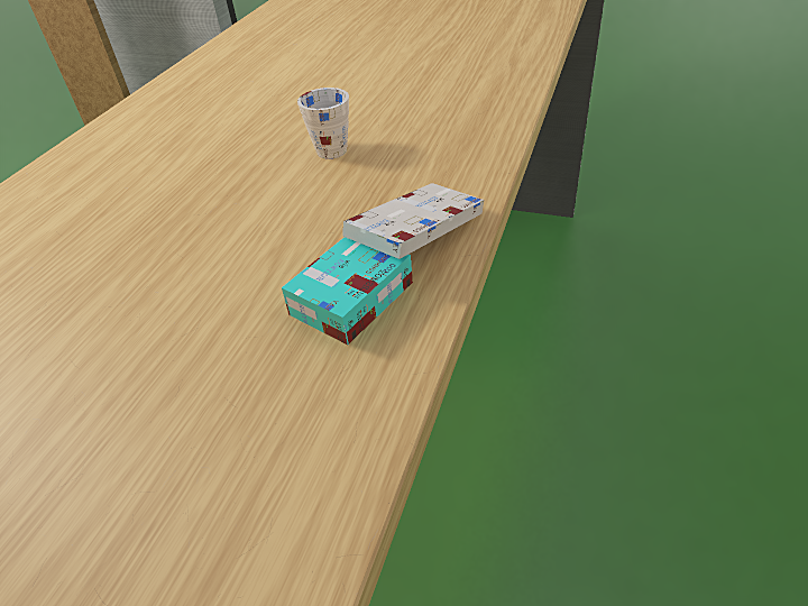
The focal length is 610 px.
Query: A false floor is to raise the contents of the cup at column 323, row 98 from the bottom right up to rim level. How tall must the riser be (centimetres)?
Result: Roughly 6 cm
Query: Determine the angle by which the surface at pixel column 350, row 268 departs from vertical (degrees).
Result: Roughly 90°
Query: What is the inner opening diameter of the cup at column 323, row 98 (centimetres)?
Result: Roughly 5 cm
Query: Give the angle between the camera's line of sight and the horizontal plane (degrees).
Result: Roughly 43°
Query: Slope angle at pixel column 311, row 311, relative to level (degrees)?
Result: Roughly 90°
